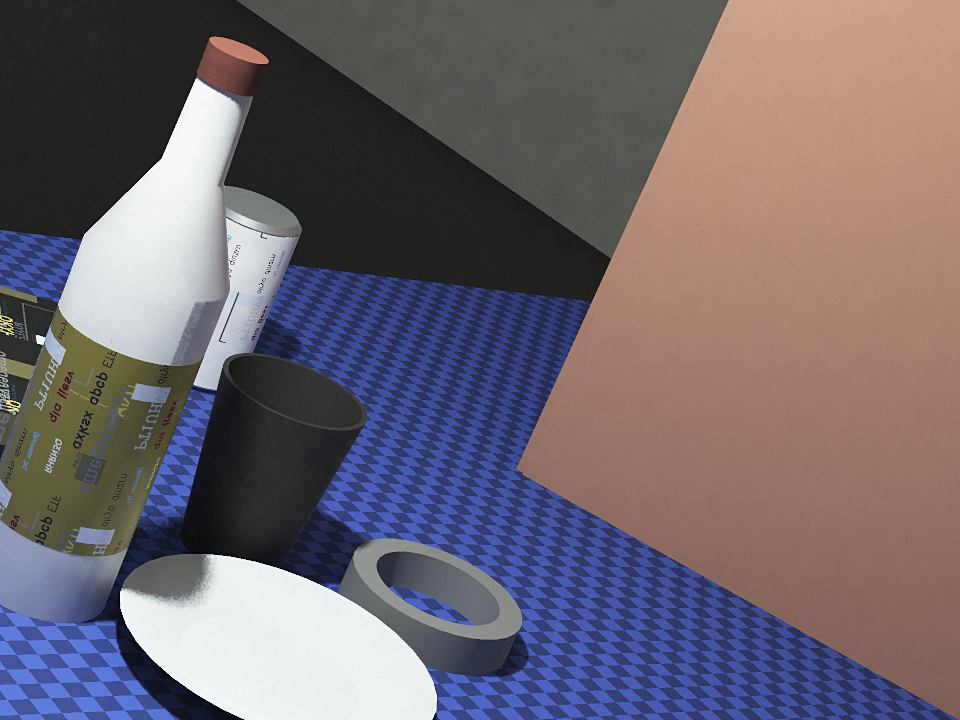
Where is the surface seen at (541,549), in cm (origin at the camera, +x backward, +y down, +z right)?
(-152.4, 12.2, 4.0)

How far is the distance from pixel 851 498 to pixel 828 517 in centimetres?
2.1

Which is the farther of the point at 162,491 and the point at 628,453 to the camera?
the point at 628,453

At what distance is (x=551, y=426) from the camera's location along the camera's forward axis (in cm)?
161.5

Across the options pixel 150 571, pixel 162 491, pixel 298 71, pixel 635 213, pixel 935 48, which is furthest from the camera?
pixel 298 71

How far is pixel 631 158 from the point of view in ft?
16.954

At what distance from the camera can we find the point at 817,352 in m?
1.537

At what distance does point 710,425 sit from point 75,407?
549mm

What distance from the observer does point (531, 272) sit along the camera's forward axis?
486.6 centimetres

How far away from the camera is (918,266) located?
1502 millimetres

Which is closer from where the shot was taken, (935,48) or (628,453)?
(935,48)

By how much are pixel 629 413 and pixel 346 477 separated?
0.209m

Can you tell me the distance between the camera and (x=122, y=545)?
119.7 centimetres

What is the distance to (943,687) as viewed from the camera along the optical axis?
1544mm

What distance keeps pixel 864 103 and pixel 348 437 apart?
0.426 meters

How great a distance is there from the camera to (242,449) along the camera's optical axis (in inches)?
50.59

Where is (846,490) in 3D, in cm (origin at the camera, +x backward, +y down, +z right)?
(-154.5, 8.5, 23.9)

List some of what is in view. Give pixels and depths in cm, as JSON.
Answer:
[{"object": "bottle", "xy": [122, 359], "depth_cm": 113.9}]
